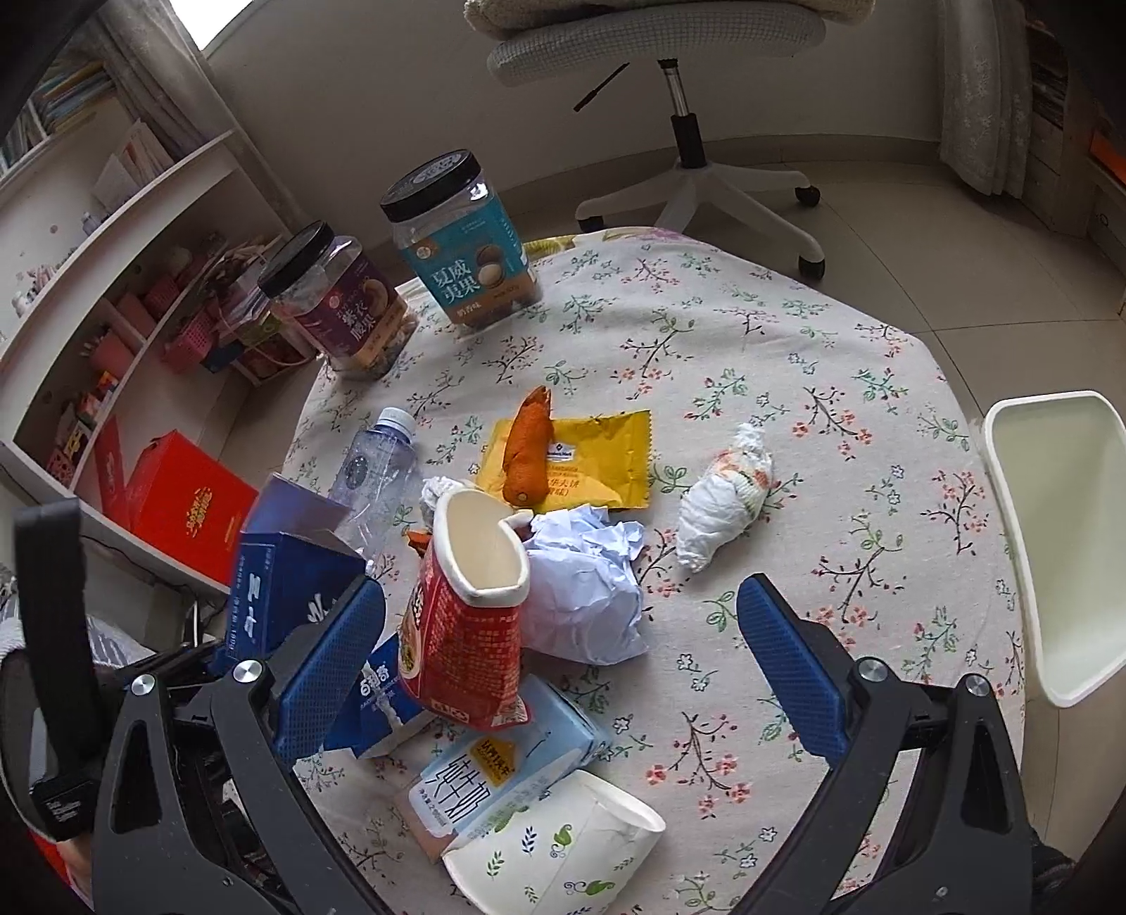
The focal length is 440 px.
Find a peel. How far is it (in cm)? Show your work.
Position in the image: (530, 451)
Edges: (504, 444), (549, 448)
Apparent size = √((549 − 504)² + (448 − 444)²) = 45 px
Physical size ≈ 2.9 cm
Depth = focal length × physical size ÷ apparent size = 440 × 2.9 ÷ 45 = 28.4 cm
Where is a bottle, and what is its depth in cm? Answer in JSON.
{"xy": [374, 465], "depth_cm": 30.7}
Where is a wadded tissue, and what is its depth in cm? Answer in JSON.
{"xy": [725, 493], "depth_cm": 21.2}
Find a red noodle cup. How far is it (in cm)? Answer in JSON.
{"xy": [469, 606], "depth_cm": 13.0}
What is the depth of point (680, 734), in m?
0.181
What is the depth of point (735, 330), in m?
0.297
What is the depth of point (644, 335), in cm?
32.6
